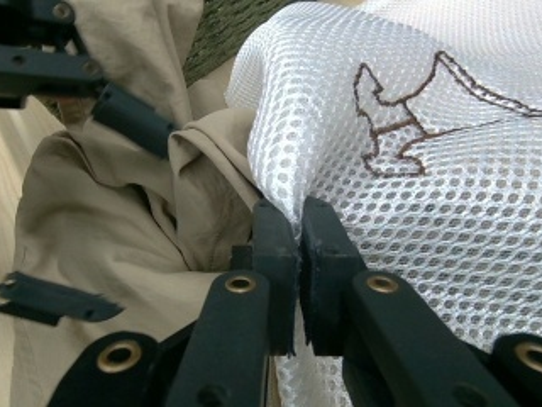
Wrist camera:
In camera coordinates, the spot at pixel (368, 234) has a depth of thirteen centimetres.
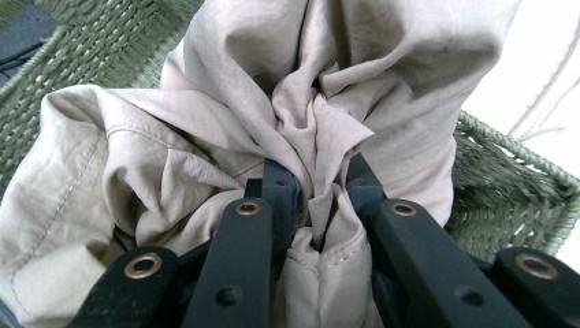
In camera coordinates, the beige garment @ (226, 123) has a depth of ten centimetres.
